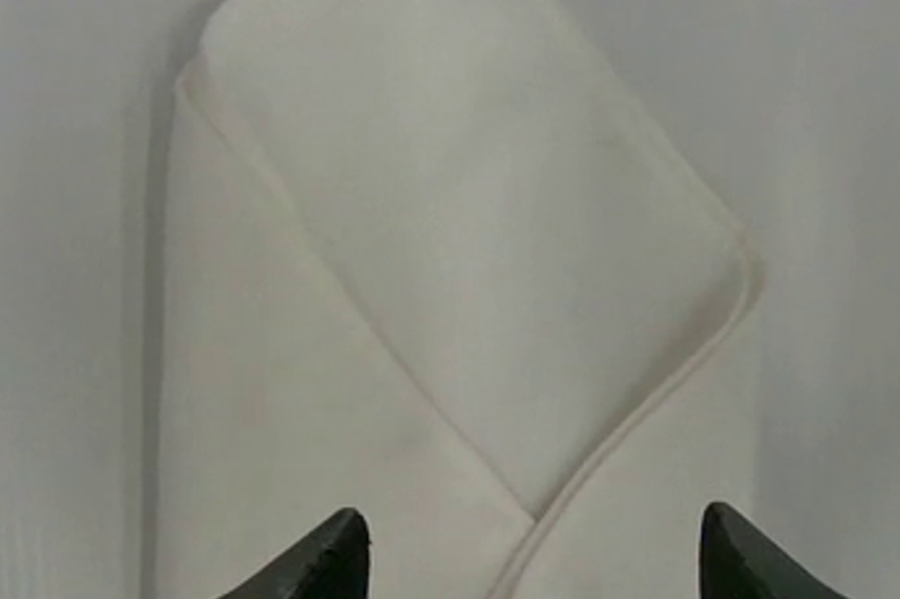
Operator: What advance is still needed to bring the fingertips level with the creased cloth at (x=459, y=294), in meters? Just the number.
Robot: 0.169
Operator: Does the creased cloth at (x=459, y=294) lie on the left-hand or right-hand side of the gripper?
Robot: left
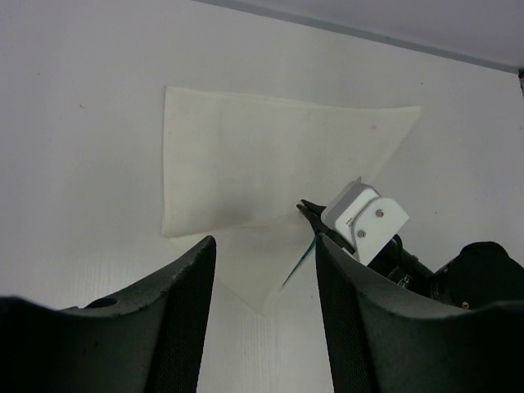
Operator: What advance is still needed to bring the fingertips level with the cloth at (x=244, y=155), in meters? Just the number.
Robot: 0.291
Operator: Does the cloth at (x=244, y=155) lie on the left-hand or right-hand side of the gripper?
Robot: left
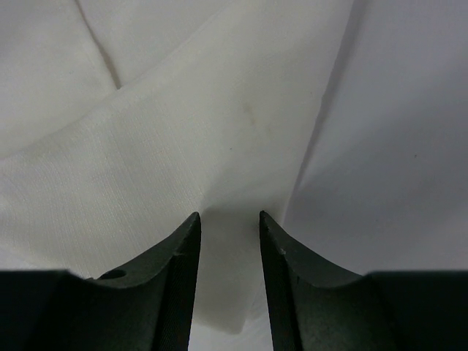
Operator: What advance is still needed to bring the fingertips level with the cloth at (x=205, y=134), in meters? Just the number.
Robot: 0.031
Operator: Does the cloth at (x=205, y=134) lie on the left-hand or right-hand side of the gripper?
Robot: left
